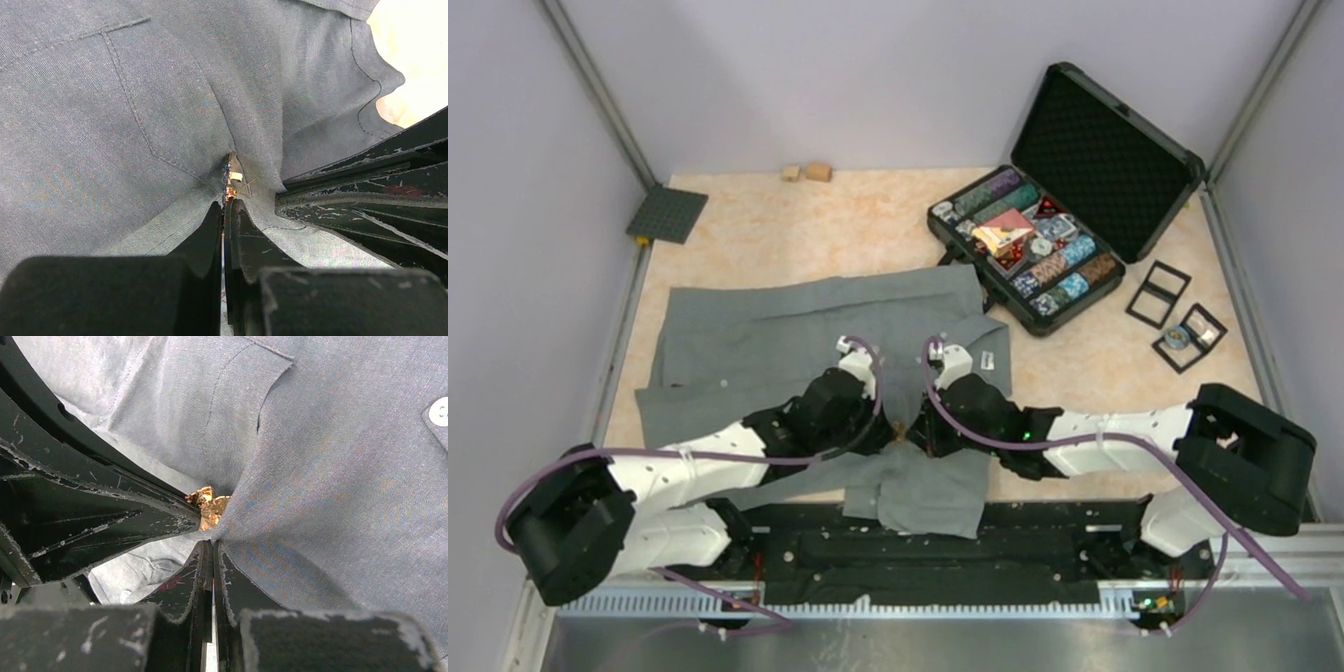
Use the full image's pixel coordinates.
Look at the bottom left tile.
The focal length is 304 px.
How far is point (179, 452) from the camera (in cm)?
18.8
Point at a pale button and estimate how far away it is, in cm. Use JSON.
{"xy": [446, 411], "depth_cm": 13.1}
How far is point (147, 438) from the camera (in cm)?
20.4
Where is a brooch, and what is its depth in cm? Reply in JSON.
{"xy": [207, 506], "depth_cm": 16.1}
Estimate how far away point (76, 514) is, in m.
0.13
